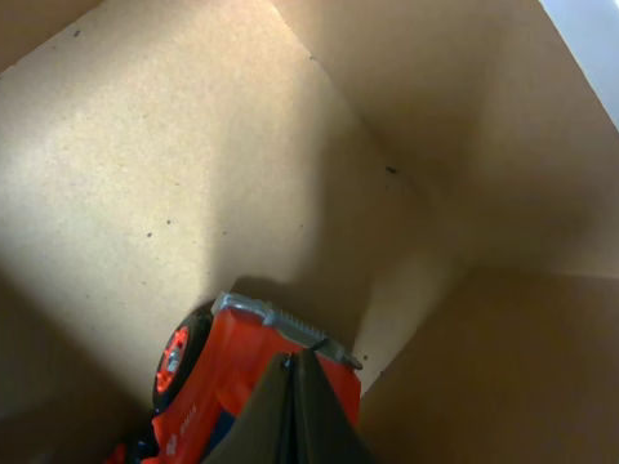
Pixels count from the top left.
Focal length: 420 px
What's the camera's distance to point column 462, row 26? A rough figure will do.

0.11m

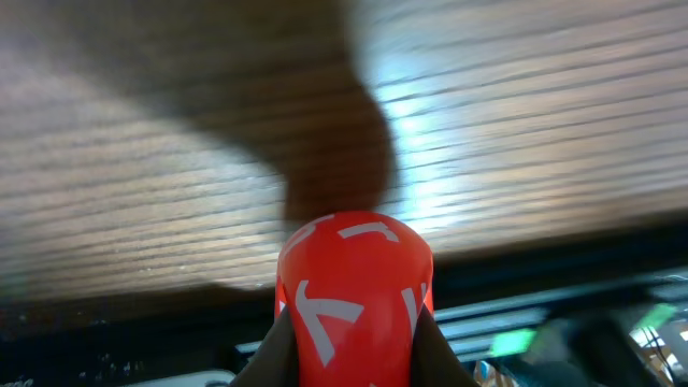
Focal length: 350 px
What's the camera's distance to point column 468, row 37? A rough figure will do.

0.08m

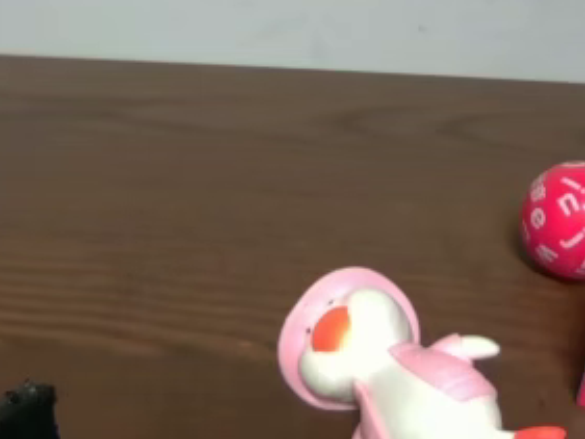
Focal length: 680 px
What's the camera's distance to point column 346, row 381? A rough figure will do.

0.27m

